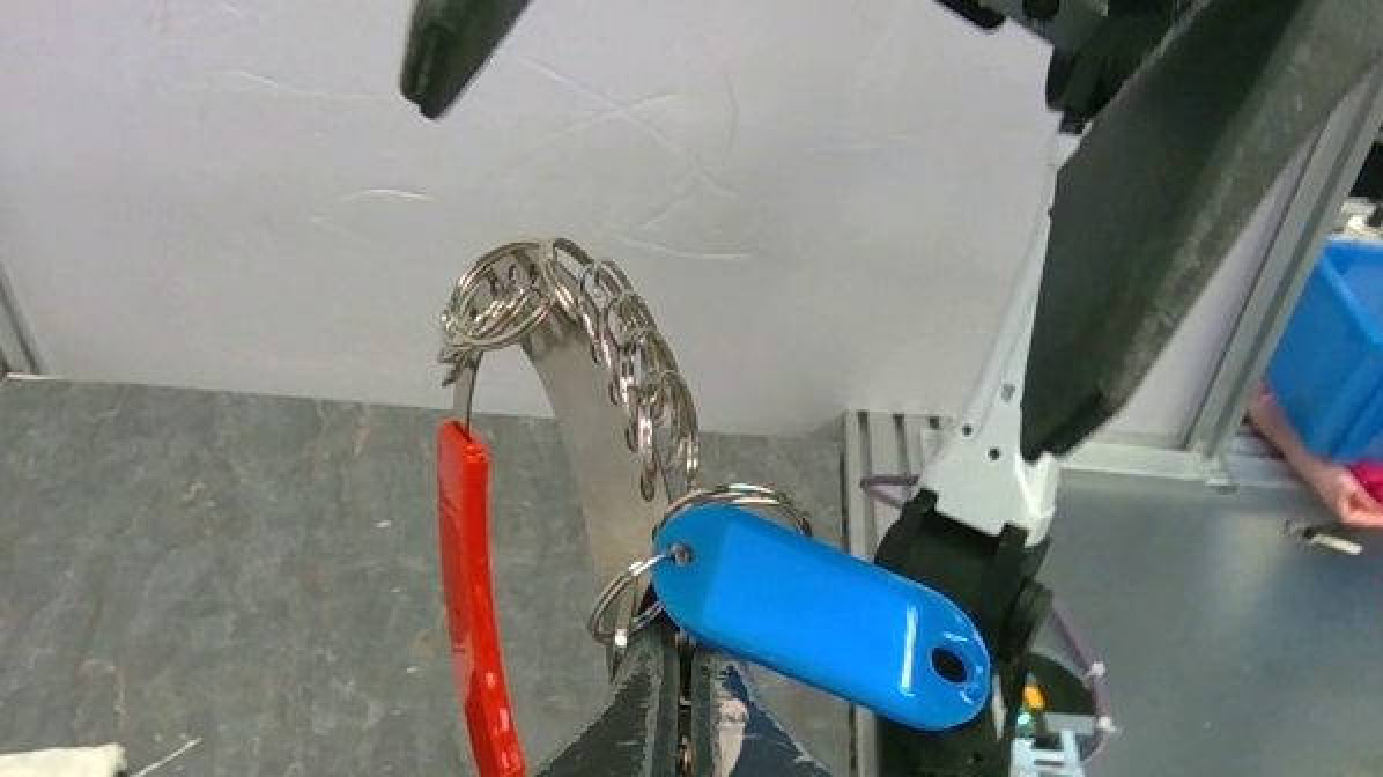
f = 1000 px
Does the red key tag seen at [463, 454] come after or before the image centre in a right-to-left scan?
after
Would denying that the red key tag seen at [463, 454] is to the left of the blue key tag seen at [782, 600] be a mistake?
yes
